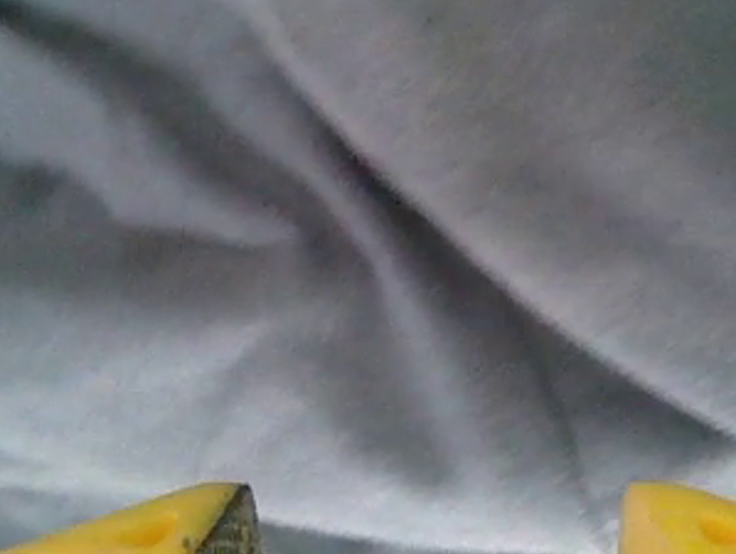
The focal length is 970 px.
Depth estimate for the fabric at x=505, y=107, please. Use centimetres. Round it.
14 cm.
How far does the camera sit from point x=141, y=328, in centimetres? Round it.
17 cm.
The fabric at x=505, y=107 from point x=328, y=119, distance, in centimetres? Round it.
3 cm.
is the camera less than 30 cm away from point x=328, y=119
Yes.
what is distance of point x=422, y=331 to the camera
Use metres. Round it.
0.16 m.
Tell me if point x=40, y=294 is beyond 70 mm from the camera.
Yes.
